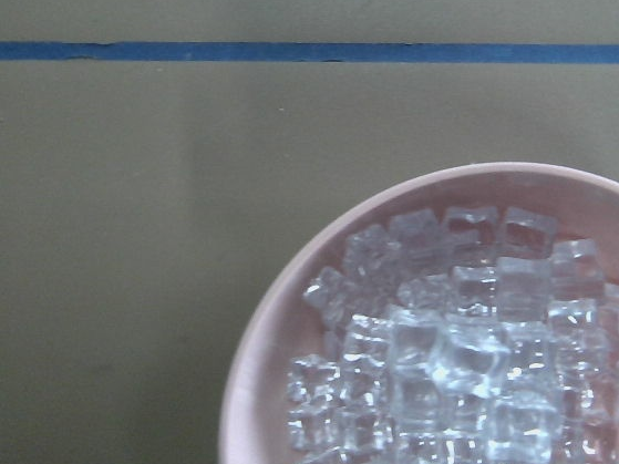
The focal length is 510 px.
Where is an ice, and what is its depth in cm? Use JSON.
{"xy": [527, 233], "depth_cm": 23.4}
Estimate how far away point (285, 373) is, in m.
0.234
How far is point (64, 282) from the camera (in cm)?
28.1
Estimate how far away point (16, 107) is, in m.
0.279
